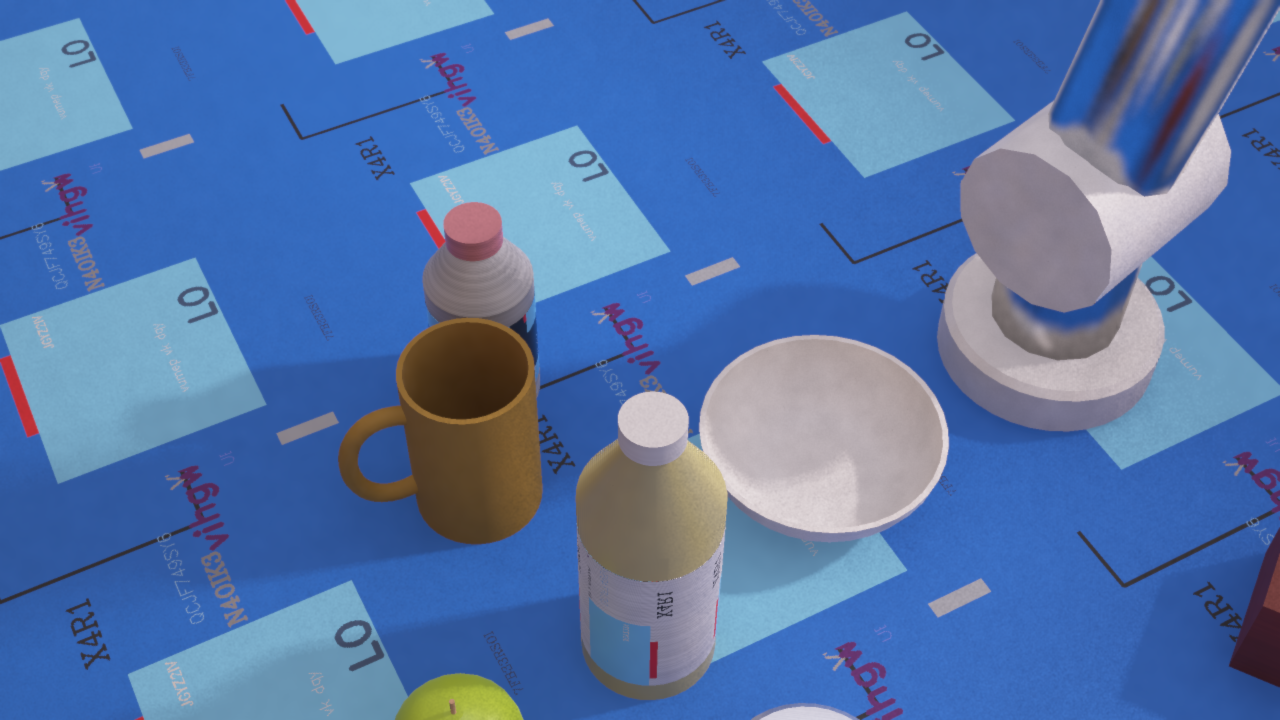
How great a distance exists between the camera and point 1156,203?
81.1 centimetres

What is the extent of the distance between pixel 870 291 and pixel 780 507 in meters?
0.17

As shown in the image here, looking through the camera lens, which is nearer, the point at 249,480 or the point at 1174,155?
the point at 1174,155

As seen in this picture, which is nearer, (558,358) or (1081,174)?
(1081,174)

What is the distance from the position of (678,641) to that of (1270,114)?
0.60 metres

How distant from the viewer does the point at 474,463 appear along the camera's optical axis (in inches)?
31.99

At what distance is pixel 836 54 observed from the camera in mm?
1129

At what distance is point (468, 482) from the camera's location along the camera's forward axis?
82.4 centimetres

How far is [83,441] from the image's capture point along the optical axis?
0.91 meters

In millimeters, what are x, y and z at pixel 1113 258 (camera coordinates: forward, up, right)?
(801, 50, 232)

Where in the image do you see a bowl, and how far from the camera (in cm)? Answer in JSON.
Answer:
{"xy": [824, 437], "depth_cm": 91.0}

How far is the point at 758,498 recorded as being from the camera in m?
0.88

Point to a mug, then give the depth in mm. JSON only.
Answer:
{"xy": [460, 457], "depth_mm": 808}

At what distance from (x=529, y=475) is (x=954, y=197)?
36.0 cm

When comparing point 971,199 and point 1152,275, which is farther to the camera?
point 1152,275

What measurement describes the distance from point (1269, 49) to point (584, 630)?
0.67 metres

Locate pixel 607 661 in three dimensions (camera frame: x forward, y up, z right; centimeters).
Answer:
(79.3, -14.7, -1.6)

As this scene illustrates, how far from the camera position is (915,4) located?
1165 mm

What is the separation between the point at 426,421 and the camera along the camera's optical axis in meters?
0.79
